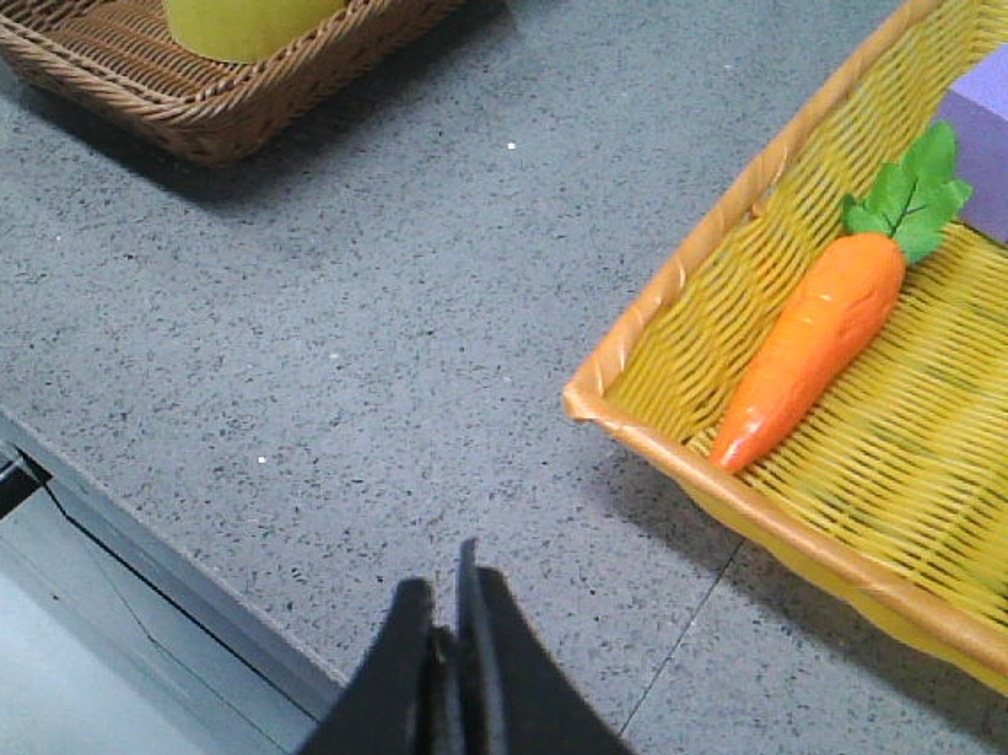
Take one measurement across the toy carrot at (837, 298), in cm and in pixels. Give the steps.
Physical size: about 3.7 cm
Edge pixels: (805, 276), (879, 327)
Apparent size = sqrt((879 - 805)^2 + (327 - 276)^2) = 90 px
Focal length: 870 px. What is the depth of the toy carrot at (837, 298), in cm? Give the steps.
Depth = focal length * physical size / apparent size = 870 * 3.7 / 90 = 35.8 cm
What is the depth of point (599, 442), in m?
0.370
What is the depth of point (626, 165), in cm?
48.2
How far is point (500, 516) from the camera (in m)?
0.349
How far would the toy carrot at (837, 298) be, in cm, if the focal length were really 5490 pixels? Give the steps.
Depth = focal length * physical size / apparent size = 5490 * 3.7 / 90 = 225.7 cm
